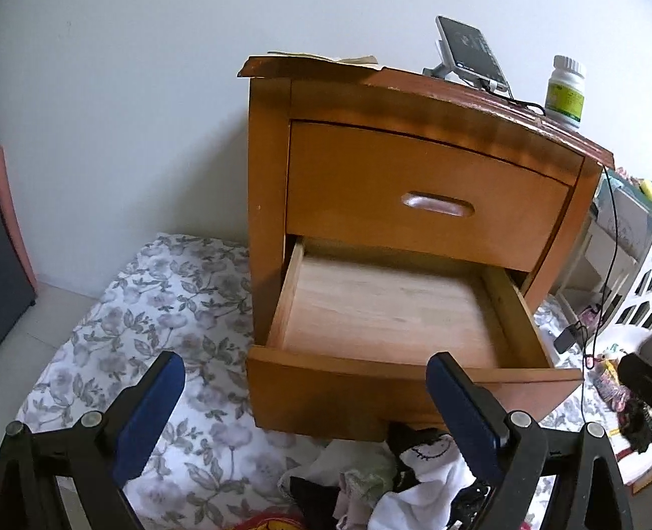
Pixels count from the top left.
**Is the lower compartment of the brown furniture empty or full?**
It is empty.

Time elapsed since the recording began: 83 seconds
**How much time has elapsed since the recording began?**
83 seconds have elapsed since the recording began.

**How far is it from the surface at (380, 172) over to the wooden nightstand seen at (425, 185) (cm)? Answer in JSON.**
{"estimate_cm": 5.7}

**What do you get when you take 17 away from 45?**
Taking 17 away from 45 leaves 28.

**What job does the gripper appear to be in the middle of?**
It seems to be moving clothes or cloth items between the floor and the furniture.

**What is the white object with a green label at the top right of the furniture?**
A bottle with a white cap

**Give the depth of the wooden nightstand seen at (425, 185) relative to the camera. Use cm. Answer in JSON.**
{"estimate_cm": 34.4}

